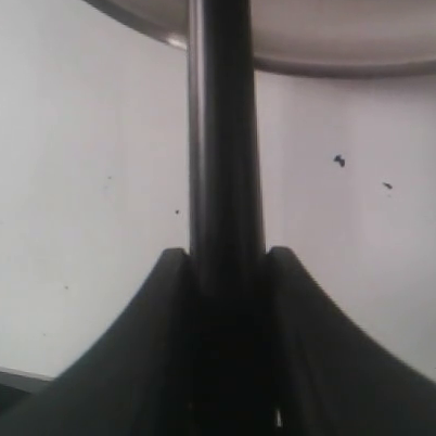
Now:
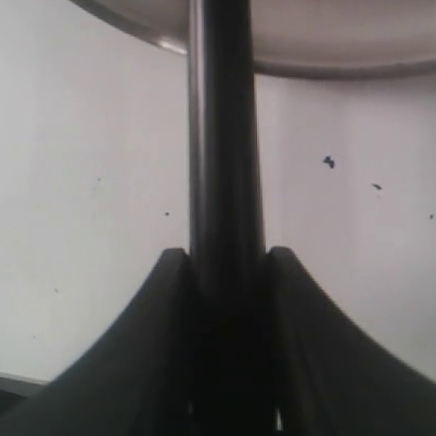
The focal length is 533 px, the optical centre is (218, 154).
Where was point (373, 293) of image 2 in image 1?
[379, 292]
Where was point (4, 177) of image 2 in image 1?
[11, 174]
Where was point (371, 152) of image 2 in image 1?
[378, 151]
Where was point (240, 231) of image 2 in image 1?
moved
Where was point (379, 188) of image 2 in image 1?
[389, 187]
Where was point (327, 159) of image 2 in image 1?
[337, 158]
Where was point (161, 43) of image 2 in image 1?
[169, 41]
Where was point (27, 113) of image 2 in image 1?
[34, 110]
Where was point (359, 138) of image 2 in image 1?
[366, 137]
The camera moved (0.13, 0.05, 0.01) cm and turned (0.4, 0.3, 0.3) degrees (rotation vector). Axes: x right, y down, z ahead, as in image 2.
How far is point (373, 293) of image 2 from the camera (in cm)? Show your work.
In image 1: (379, 292)
Lens distortion: small
With the camera's turn undone = (379, 292) rotated by (-0.4, -0.3, -0.3) degrees = (377, 295)
Shift in x = 377 - 373 = 4 px, too small to triangulate
Estimated depth: about 15.0 cm
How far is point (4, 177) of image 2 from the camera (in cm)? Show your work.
In image 1: (11, 174)
Lens distortion: small
With the camera's turn undone = (11, 174) rotated by (-0.4, -0.3, -0.3) degrees = (8, 179)
Shift in x = 8 - 4 = 4 px, too small to triangulate
Estimated depth: about 16.7 cm
